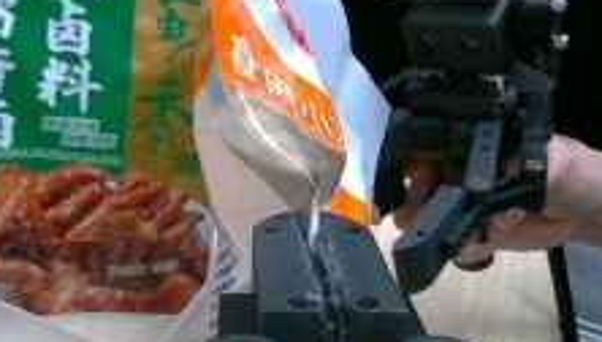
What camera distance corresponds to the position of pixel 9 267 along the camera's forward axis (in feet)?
1.006

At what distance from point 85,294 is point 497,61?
0.254 m

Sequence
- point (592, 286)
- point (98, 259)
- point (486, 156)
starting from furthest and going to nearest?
point (592, 286) → point (98, 259) → point (486, 156)

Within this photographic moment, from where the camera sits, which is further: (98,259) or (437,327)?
(437,327)

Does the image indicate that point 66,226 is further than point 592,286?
No

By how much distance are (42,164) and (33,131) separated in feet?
0.057

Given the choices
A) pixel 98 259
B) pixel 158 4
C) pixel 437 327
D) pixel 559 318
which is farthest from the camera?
pixel 559 318

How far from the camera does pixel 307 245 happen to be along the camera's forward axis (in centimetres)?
10.3

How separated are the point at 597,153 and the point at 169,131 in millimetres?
242

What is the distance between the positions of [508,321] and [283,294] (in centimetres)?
38.1

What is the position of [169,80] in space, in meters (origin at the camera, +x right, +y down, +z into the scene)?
(-0.069, -0.047, 0.308)

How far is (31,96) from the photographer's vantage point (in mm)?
282

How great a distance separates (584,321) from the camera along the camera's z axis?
1417 mm

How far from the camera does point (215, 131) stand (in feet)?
0.386

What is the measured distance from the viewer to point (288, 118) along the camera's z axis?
0.385 feet

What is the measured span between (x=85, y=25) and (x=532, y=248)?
0.915 ft

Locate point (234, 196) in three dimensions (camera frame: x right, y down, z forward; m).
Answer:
(-0.014, 0.006, 0.126)

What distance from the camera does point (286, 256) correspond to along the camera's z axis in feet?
0.310

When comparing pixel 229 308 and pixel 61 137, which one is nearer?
pixel 229 308

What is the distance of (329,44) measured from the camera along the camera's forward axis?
0.532 ft

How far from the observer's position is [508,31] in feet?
0.863

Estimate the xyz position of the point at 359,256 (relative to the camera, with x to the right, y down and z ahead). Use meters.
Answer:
(0.009, 0.014, 0.097)

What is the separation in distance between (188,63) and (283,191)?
20.5 cm
